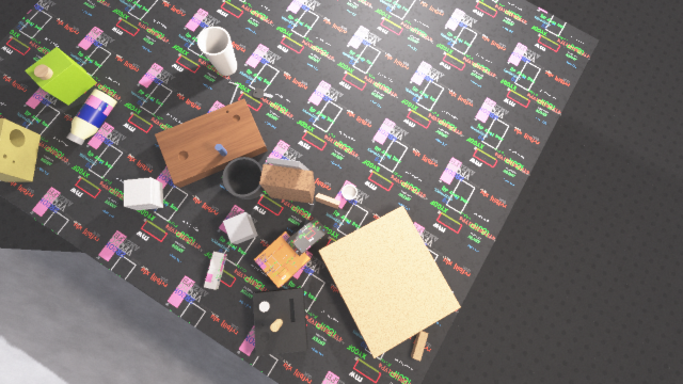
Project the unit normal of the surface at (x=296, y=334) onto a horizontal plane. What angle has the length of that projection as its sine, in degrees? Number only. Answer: 0
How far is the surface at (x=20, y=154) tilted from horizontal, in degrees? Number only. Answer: 90
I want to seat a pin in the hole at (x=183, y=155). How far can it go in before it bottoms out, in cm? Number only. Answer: 0.6
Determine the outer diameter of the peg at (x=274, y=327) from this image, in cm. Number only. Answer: 1.5
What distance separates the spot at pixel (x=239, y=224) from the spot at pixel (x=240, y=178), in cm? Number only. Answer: 11.5
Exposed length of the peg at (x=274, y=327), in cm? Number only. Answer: 5.2
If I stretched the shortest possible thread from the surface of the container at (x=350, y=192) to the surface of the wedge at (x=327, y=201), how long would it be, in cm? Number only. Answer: 1.2
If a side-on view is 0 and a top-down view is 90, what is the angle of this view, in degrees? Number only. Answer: 78
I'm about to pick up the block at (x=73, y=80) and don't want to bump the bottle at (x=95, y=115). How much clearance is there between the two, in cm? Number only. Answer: 3.7
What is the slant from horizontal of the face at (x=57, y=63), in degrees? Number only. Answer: 0
